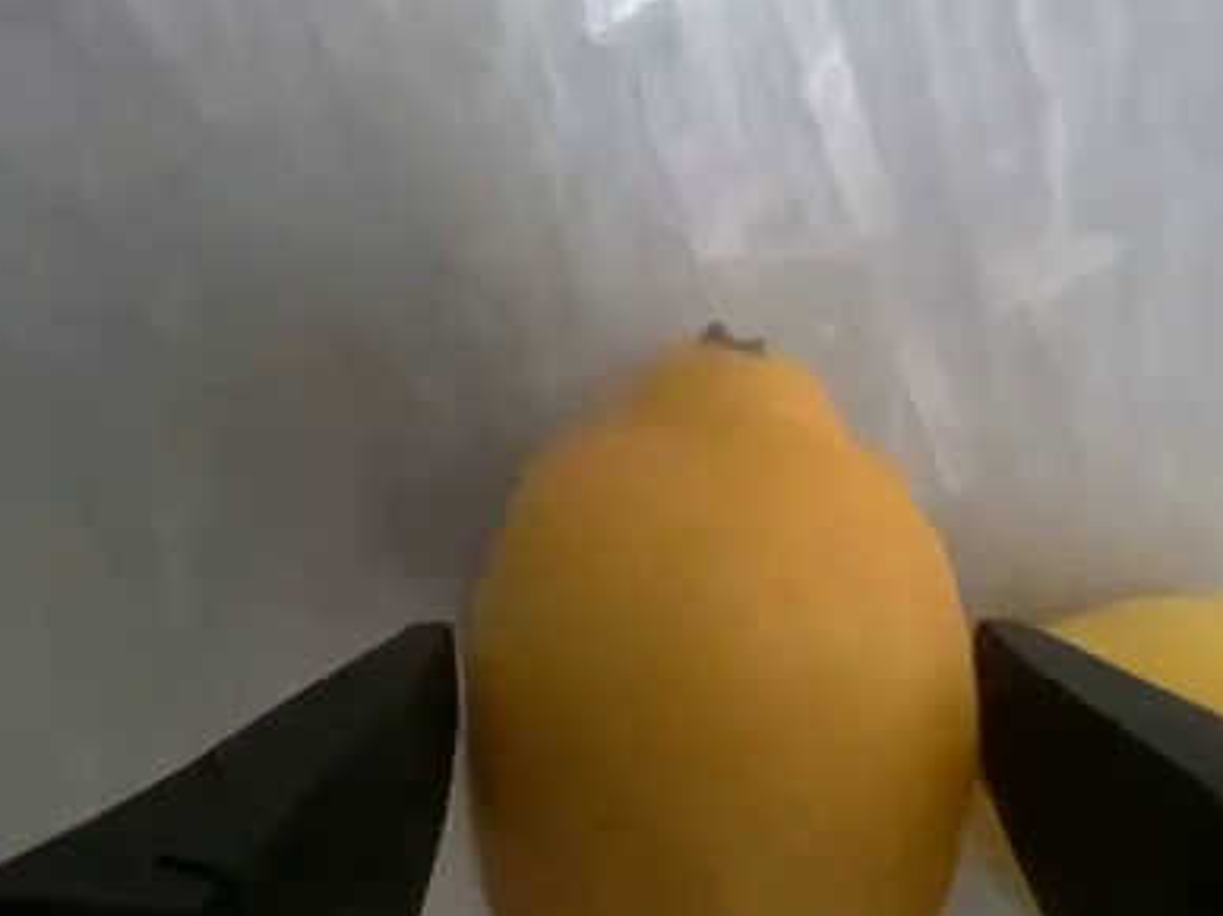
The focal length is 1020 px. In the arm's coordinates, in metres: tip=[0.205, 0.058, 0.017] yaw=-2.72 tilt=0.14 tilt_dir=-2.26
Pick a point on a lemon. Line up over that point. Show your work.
Lemon: at (718, 696)
Going straight down, the gripper lands at: (720, 668)
Offset right in the picture: about -0.005 m
Offset up in the picture: about 0.010 m (measured parallel to the ground, though from here the point appears below the landing spot)
Picture right, in the arm's axes = (cos(yaw), sin(yaw)) = (cos(-2.72), sin(-2.72)) = (-0.912, -0.409)
Picture up, in the arm's axes = (-sin(yaw), cos(yaw)) = (0.409, -0.912)
Move = offset right * picture right + offset up * picture up = -0.005 * (-0.912, -0.409) + 0.010 * (0.409, -0.912) = (0.009, -0.007) m
Goal = tip + move = (0.205, 0.058) + (0.009, -0.007) = (0.214, 0.051) m
Distance to move = sqrt(0.009^2 + (-0.007)^2) = 0.011 m
Lined up before the move (within 0.02 m)? 0.011 < 0.02, so yes
